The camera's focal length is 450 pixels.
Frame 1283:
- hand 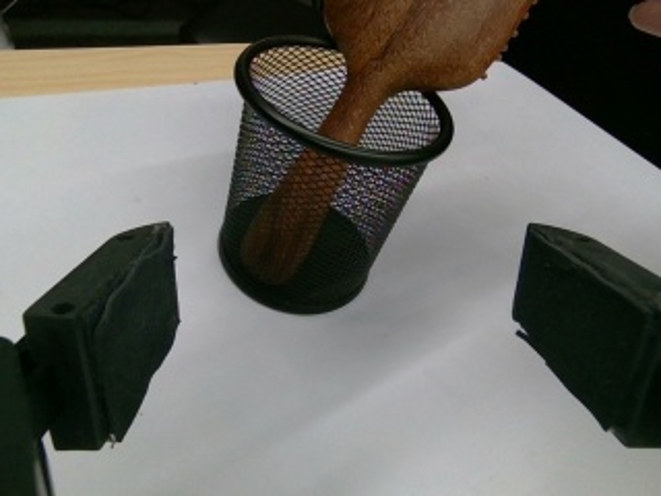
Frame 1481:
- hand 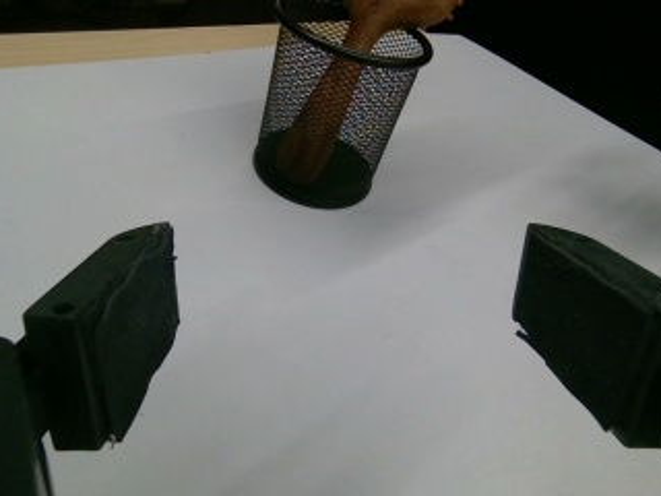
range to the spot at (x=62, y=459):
151mm
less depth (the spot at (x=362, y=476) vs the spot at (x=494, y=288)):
The spot at (x=362, y=476)
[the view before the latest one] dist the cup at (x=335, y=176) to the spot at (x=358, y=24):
76mm
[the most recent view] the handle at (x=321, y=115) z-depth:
240mm
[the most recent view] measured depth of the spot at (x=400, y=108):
256mm
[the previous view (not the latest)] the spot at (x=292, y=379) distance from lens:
197mm
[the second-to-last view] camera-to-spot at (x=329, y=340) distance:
216mm
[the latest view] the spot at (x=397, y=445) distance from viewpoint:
189mm
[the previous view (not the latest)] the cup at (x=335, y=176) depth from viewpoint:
159mm
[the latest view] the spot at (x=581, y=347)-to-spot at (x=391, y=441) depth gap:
105mm
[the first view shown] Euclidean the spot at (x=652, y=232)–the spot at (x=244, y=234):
343mm
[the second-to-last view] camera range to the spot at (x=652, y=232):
369mm
